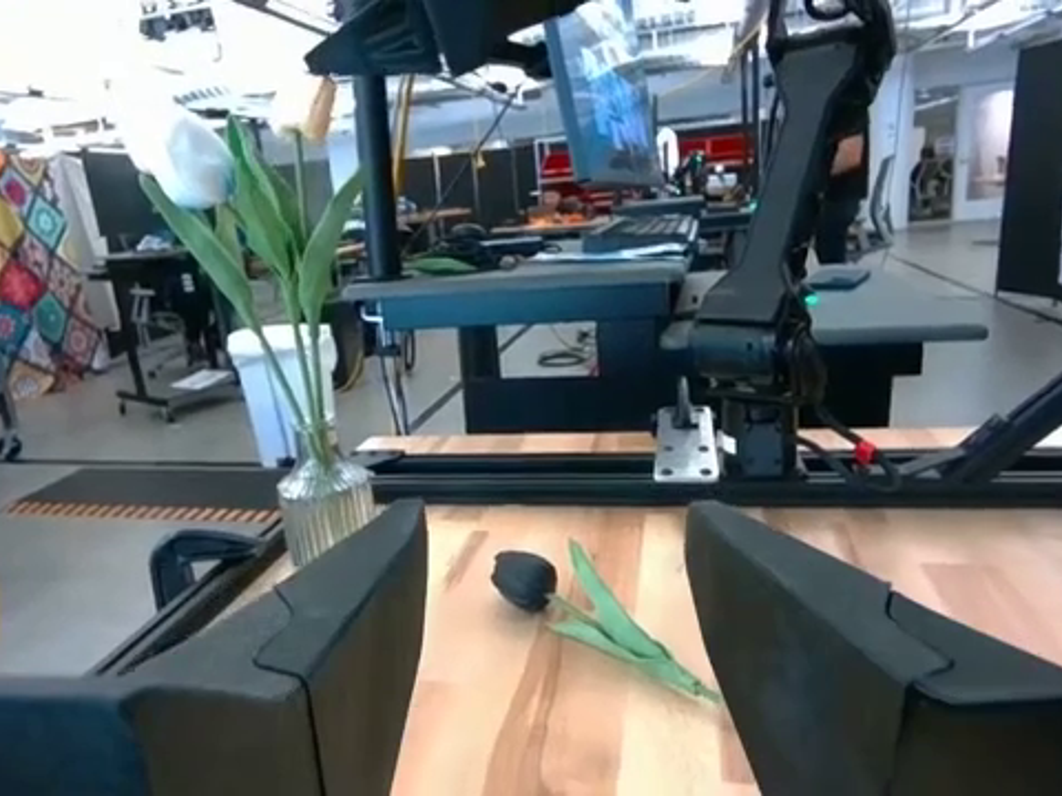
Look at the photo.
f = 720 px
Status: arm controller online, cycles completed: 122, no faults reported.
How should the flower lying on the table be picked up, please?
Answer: Gently, by the stem.
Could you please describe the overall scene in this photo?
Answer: A gripper's two dark jaws are open over a light wooden table where a single flower is lying. Behind it are a ribbed glass vase of tulips, a black robot arm and some desks with equipment. The setting looks like a busy workshop or lab, with a colourful patchwork hanging on the left.
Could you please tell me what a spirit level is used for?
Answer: A spirit level is used to check whether a surface is perfectly horizontal or vertical.
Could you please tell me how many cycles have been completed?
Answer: 122 cycles.
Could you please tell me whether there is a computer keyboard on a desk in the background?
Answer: Yes, there is a keyboard on a desk in the background.
